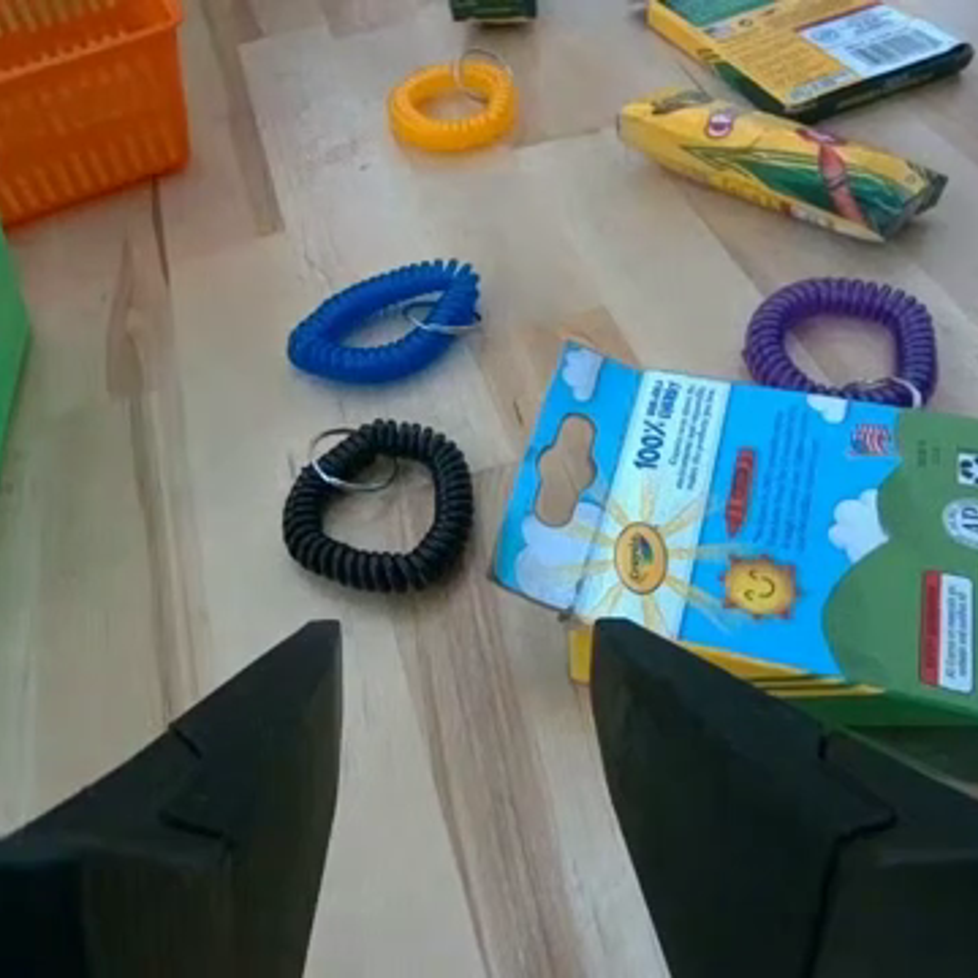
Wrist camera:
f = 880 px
Q1. Flicking between left and right images of a stereo camera here, which would appear to jump less: the black coil at pixel (362, 569) or the yellow coil at pixel (433, 134)?
A1. The yellow coil

Q2. Adding atmospheric haze in post, where far objects fade toward gray, which of the black coil at pixel (362, 569) or the yellow coil at pixel (433, 134) would keep more of its original color?
A2. The black coil

